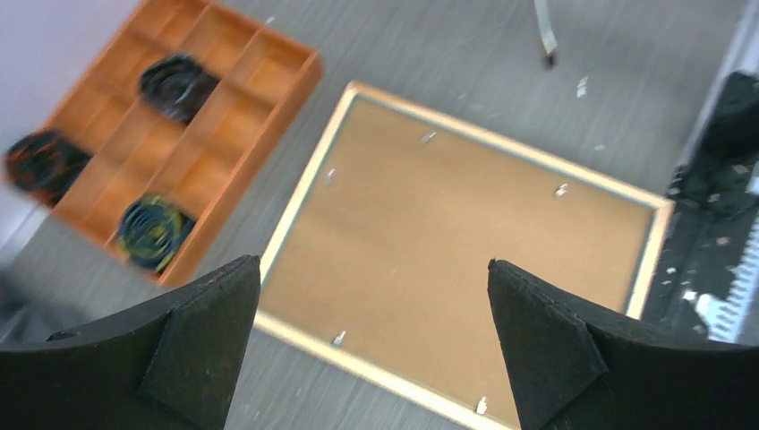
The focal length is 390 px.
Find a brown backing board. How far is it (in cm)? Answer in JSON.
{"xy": [409, 208], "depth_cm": 49.3}
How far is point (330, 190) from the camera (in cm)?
50.4
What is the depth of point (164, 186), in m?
0.499
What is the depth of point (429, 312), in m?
0.464
